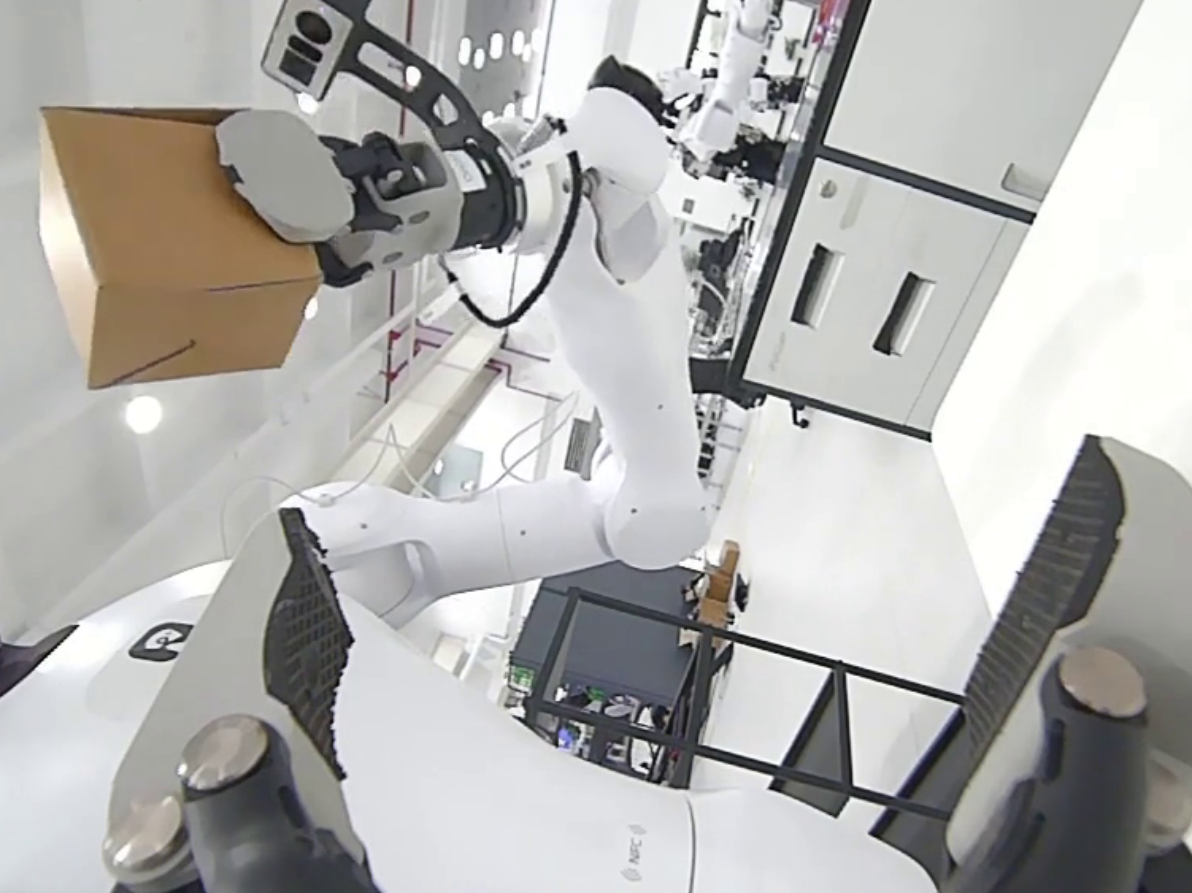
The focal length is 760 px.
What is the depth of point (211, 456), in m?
5.453
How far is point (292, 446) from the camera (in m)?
5.875
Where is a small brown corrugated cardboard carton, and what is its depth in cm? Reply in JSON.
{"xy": [167, 273], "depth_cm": 27.8}
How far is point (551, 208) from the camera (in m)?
0.446
